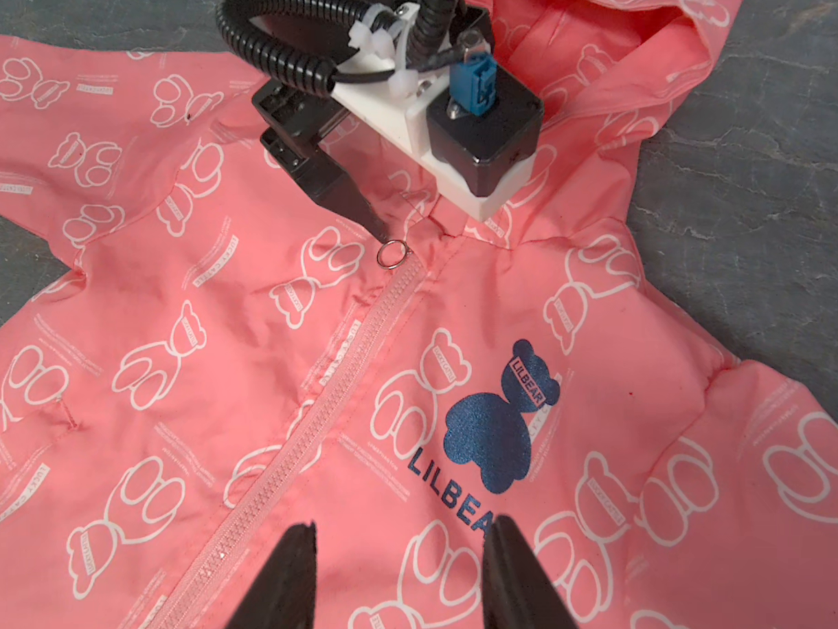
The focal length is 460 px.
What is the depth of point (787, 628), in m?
0.19
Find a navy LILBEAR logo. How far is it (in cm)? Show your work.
Pixel: (488, 438)
Edges: (469, 461), (552, 377)
Apparent span = √((552 - 469)² + (461 - 377)²) = 118 px
Real span ≈ 5.8 cm
Distance = focal length × real span / apparent span = 460 × 5.8 / 118 = 22.6 cm
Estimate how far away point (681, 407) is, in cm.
21.1
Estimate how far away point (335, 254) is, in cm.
28.7
